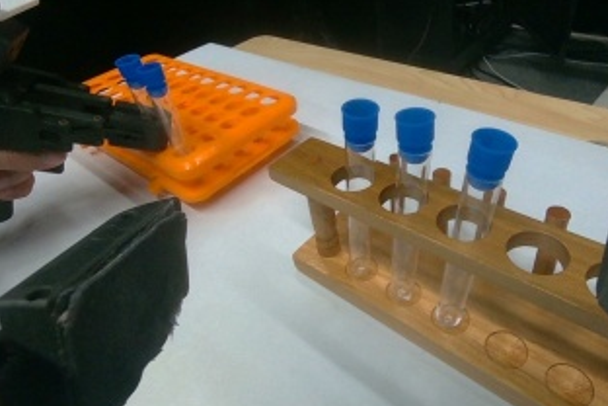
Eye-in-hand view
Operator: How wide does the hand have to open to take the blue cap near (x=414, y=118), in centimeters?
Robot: 1.4cm
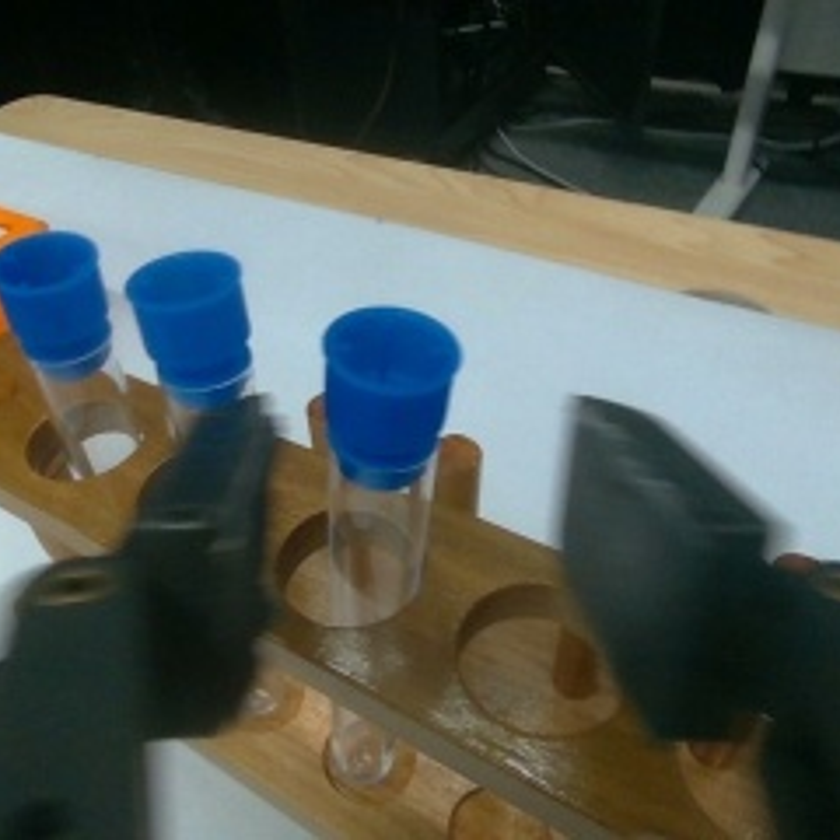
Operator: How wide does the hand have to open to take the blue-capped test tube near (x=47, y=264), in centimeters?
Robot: 1.3cm
